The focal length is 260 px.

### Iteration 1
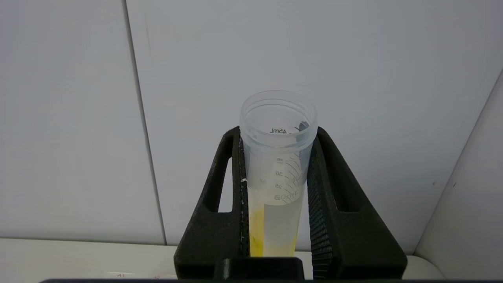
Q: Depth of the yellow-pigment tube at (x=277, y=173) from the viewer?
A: 11.1 cm
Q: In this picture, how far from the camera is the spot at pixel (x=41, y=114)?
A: 30.0 cm

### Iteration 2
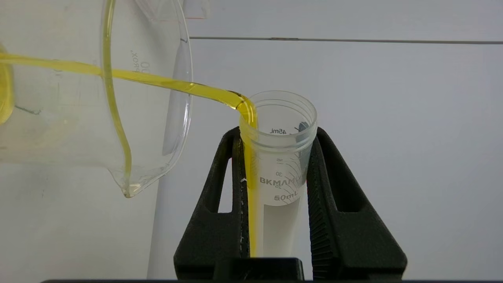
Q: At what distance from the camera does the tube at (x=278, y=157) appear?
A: 8.8 cm
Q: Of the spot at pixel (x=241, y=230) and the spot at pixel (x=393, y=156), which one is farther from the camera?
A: the spot at pixel (x=393, y=156)
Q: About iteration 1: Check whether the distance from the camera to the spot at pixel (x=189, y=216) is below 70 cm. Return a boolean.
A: true

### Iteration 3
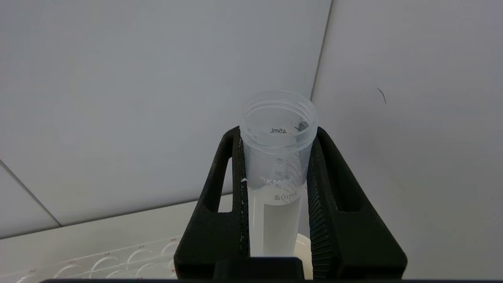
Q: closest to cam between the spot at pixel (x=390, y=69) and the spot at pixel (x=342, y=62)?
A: the spot at pixel (x=390, y=69)
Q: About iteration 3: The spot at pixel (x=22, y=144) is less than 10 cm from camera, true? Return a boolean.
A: false
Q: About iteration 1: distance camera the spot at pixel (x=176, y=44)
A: 26.4 cm
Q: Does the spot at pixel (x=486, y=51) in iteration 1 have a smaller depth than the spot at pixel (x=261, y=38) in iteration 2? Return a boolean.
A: true
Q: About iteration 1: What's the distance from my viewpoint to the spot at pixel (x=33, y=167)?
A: 33.5 cm
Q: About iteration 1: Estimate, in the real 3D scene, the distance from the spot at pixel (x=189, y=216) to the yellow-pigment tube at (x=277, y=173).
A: 29.6 cm
